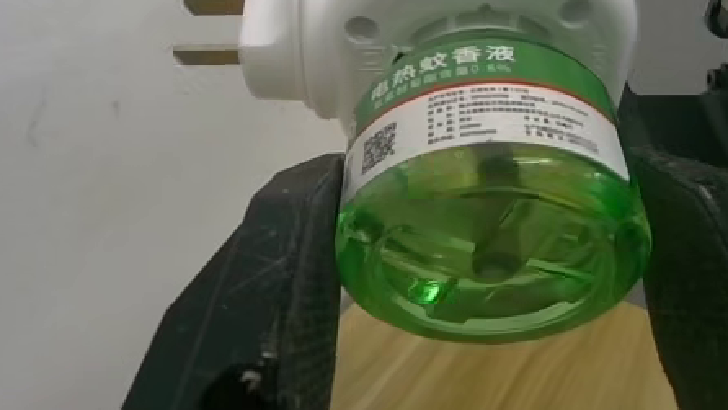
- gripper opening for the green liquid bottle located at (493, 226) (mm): 36
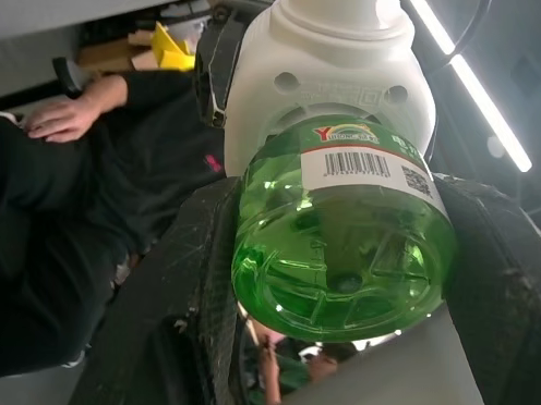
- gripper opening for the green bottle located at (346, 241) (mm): 39
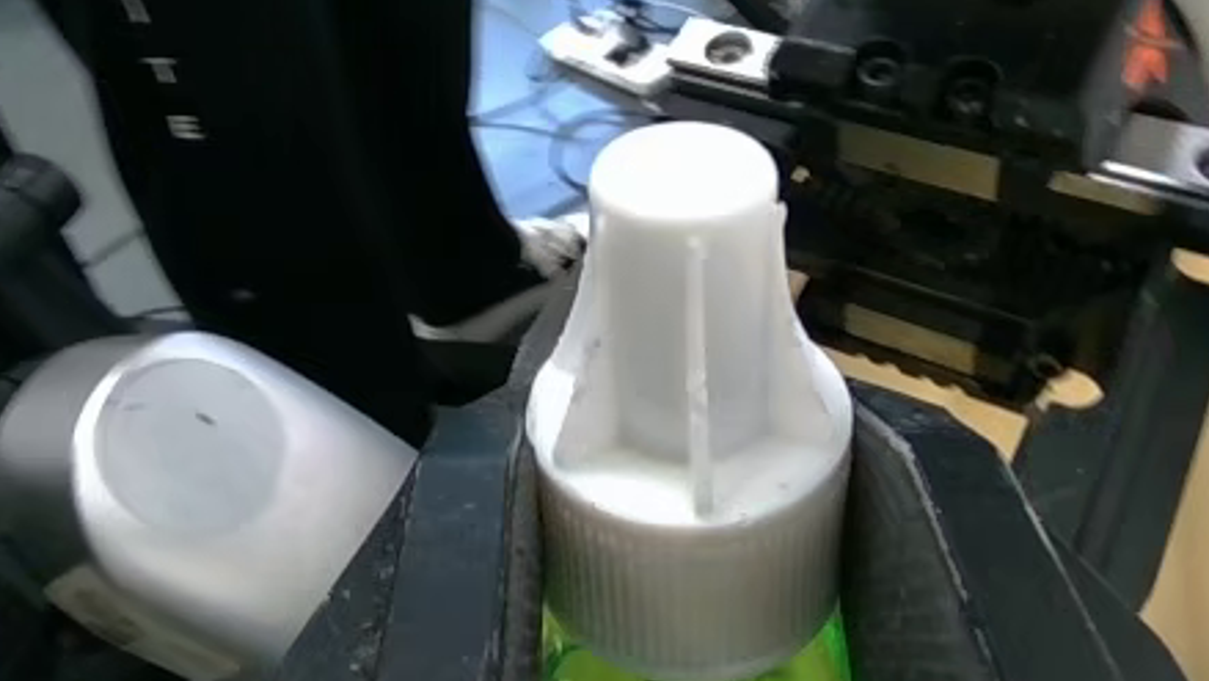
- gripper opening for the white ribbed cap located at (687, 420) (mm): 26
